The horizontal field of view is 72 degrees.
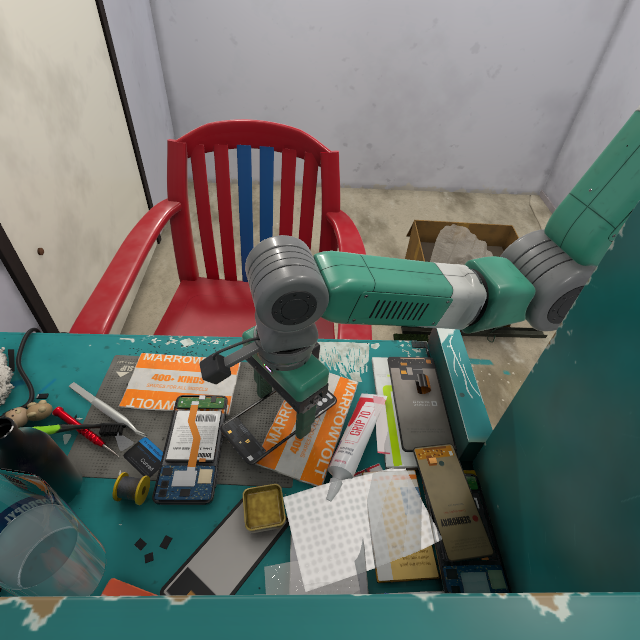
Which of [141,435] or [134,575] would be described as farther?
[141,435]

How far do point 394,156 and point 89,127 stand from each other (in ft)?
5.27

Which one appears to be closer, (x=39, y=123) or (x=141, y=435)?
(x=141, y=435)

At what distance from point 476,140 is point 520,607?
263.9 centimetres

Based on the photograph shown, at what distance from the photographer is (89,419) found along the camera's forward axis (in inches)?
23.72

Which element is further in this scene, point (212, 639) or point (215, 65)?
point (215, 65)

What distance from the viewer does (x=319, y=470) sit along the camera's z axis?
0.56m

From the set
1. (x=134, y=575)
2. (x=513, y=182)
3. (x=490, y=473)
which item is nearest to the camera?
(x=134, y=575)

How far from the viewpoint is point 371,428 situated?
23.40 inches

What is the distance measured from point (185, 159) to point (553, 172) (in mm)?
2247

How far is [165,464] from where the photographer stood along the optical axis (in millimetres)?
560

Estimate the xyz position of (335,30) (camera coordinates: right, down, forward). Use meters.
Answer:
(0.072, -1.348, 2.038)

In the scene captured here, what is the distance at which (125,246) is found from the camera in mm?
1077

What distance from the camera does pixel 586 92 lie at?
2.25 meters

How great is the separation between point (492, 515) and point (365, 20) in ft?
7.20

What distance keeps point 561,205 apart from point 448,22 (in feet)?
6.49

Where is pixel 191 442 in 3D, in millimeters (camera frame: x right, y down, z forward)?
(-170, 162, 578)

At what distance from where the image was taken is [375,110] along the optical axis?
229.6cm

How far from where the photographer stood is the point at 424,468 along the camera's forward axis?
22.03 inches

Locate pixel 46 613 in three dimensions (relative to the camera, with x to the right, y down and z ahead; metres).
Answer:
(-0.090, 0.096, 0.144)

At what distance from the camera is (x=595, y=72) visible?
218.5cm

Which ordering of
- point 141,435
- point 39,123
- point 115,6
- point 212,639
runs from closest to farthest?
point 212,639, point 141,435, point 39,123, point 115,6

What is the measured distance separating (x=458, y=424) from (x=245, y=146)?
2.944 ft
